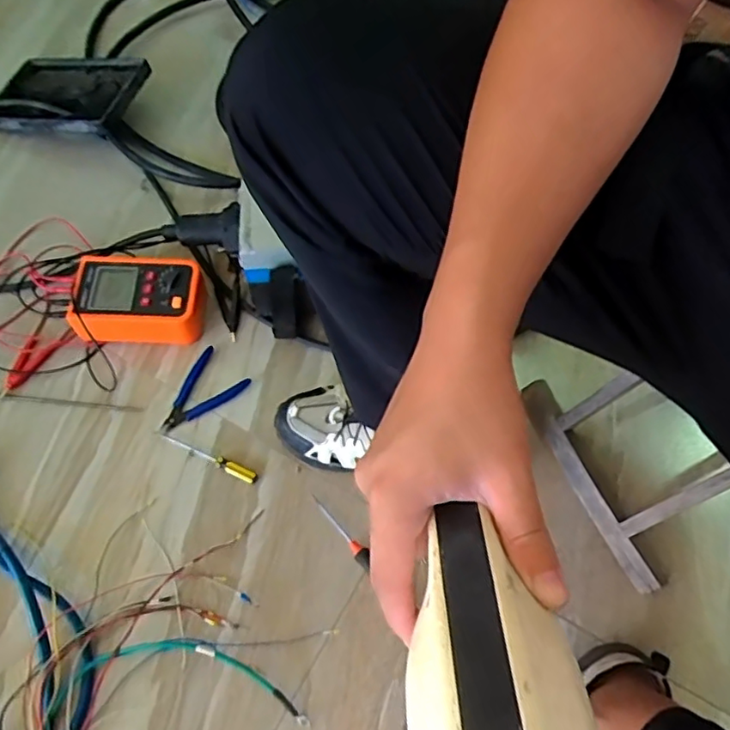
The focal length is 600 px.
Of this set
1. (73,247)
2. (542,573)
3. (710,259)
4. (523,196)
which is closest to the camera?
(542,573)

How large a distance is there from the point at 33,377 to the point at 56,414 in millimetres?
60

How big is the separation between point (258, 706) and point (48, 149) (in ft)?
2.83

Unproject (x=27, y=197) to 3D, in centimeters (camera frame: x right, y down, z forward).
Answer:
(-53.1, -26.3, 95.0)

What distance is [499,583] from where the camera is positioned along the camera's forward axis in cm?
24.7

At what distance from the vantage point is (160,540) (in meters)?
0.71

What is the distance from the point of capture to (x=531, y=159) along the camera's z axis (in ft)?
0.93

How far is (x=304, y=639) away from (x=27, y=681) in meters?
0.28

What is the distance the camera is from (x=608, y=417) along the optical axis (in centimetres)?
79.2

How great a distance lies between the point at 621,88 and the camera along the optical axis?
0.967 ft

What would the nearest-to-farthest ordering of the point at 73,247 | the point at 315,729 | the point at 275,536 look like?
the point at 315,729 < the point at 275,536 < the point at 73,247

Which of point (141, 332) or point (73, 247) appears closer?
point (141, 332)

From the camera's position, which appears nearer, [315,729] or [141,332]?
[315,729]

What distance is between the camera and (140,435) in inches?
30.17

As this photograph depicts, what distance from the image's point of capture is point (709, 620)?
681mm

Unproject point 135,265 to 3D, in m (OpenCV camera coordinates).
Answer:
(-0.309, -0.134, 0.813)

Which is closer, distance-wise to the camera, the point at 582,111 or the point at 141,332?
the point at 582,111

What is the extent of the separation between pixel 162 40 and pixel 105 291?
600mm

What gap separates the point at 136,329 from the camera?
799 mm

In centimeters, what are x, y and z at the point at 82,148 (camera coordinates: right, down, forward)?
(-43.9, -33.7, 93.8)

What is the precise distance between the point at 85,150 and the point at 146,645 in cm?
72.6

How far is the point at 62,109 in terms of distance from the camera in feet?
3.20

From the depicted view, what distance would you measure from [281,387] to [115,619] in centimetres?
32.8
